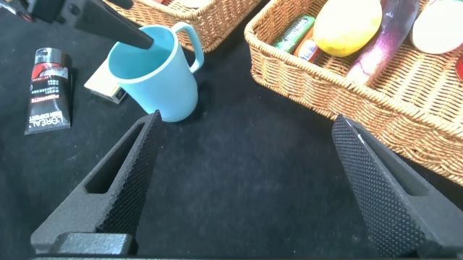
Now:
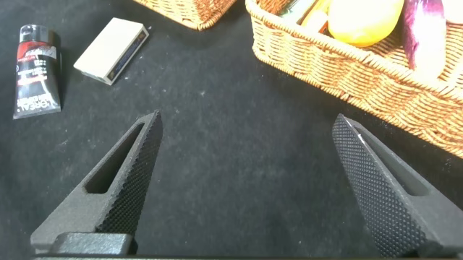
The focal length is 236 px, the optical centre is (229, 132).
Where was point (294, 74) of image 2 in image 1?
[289, 96]
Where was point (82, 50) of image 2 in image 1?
[93, 71]
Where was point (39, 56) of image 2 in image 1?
[52, 76]
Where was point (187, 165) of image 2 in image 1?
[190, 179]
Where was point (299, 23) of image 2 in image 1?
[293, 51]
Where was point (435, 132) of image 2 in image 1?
[413, 150]
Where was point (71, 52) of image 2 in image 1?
[82, 72]
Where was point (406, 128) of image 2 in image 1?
[389, 146]
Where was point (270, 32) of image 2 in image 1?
[267, 59]
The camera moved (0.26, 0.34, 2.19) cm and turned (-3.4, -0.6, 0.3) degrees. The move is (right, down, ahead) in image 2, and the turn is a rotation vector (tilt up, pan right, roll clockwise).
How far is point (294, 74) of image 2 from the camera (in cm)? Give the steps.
Match in image 1: (289, 96)
Lens distortion: small
Without the rotation = (289, 96) rotated by (3.4, 0.6, -0.3) degrees = (292, 81)
Parallax in y = 81 - 74 = 7 px, too small to triangulate
Depth: about 26.1 cm
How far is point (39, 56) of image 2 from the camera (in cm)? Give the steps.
Match in image 1: (52, 76)
Lens distortion: small
Without the rotation = (52, 76) rotated by (3.4, 0.6, -0.3) degrees = (53, 62)
Parallax in x = 53 - 39 = 14 px
Pixels from centre = 53 - 229 = -176 px
Depth = (focal length * move right - pixels from centre * move ahead) / parallax = (236 * 0.26 - (-176) * 2.19) / 14 = (61.36 - (-385.44)) / 14 = 446.8 / 14 = 31.9 cm
